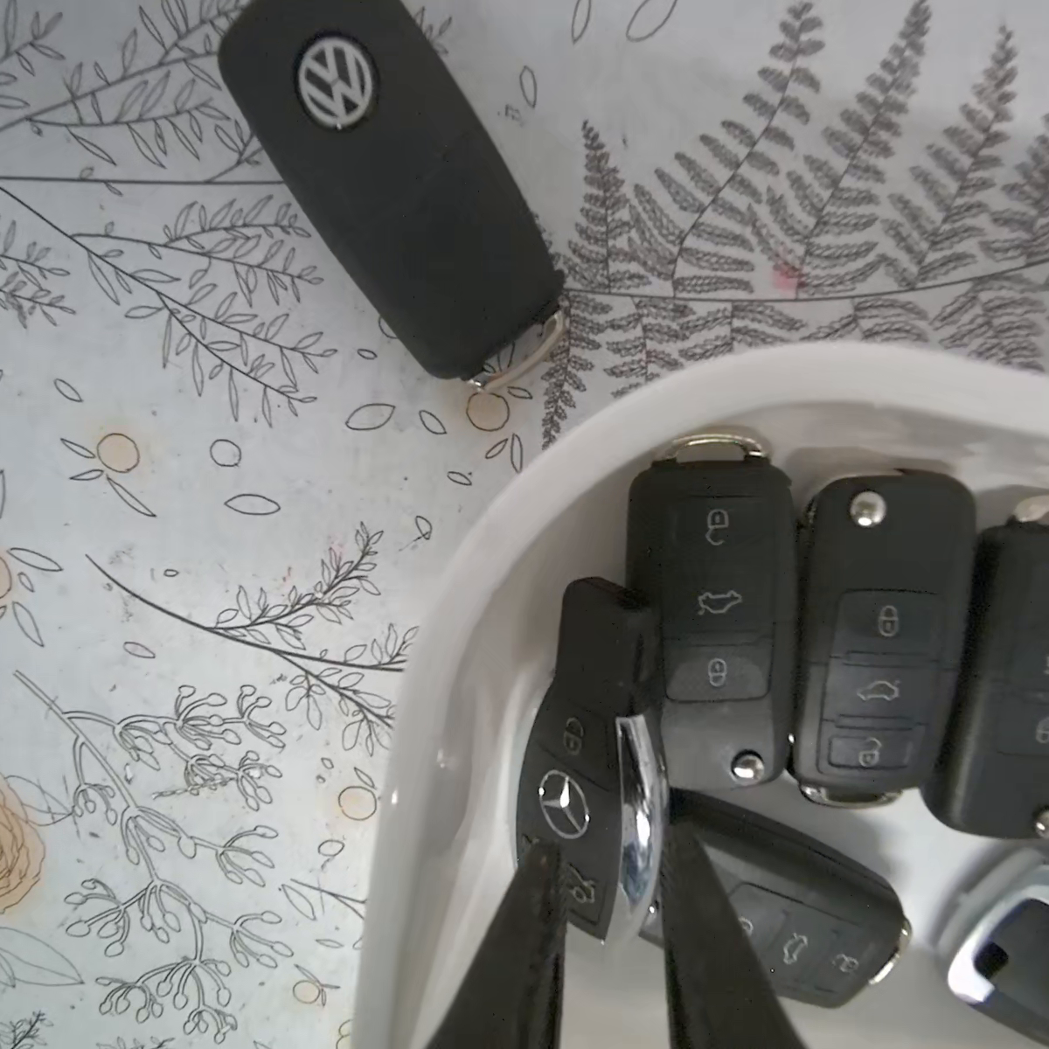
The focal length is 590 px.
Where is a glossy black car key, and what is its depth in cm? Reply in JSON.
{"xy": [591, 777], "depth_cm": 11.9}
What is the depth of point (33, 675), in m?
0.135
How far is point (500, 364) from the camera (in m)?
0.123
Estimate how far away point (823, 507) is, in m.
0.113
